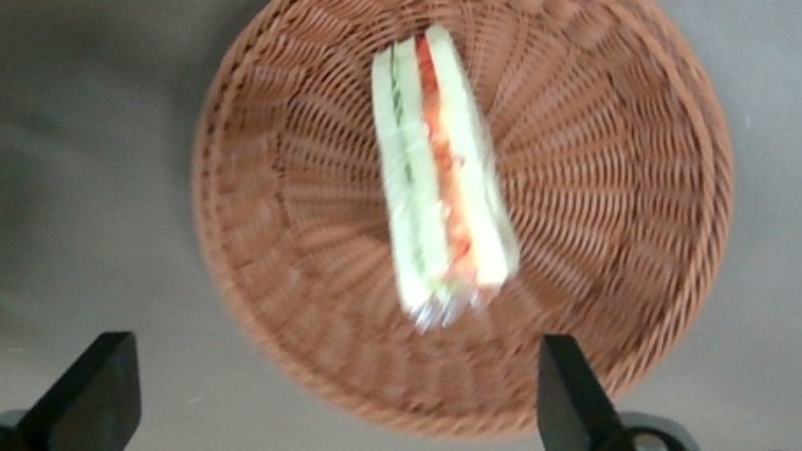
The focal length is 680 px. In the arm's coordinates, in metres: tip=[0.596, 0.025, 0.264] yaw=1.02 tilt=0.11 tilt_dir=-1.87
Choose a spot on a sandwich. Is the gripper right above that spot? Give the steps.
Sandwich: at (437, 178)
Spot straight below the gripper: (405, 161)
Offset right in the picture ≈ 0.016 m
Offset up in the picture ≈ -0.005 m
Picture right, in the arm's axes = (cos(yaw), sin(yaw)) = (cos(1.02), sin(1.02)) = (0.523, 0.852)
Picture up, in the arm's axes = (-sin(yaw), cos(yaw)) = (-0.852, 0.523)
Move = offset right × picture right + offset up × picture up = 0.016 × (0.523, 0.852) + (-0.005) × (-0.852, 0.523) = (0.013, 0.011) m
Goal = tip + move = (0.596, 0.025) + (0.013, 0.011) = (0.609, 0.036) m
Distance to move = √(0.013² + 0.011²) = 0.017 m
Lined up (within 0.02 m)? 0.017 < 0.02, so yes
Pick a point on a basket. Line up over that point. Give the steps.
Basket: at (618, 136)
Spot straight below the gripper: (405, 161)
Offset right in the picture ≈ 0.118 m
Offset up in the picture ≈ -0.001 m
Picture right, in the arm's axes = (cos(yaw), sin(yaw)) = (cos(1.02), sin(1.02)) = (0.523, 0.852)
Picture up, in the arm's axes = (-sin(yaw), cos(yaw)) = (-0.852, 0.523)
Move = offset right × picture right + offset up × picture up = 0.118 × (0.523, 0.852) + (-0.001) × (-0.852, 0.523) = (0.063, 0.100) m
Goal = tip + move = (0.596, 0.025) + (0.063, 0.100) = (0.659, 0.125) m
Distance to move = √(0.063² + 0.100²) = 0.118 m
Lined up before moving (within 0.02 m)? 0.118 ≥ 0.02, so no
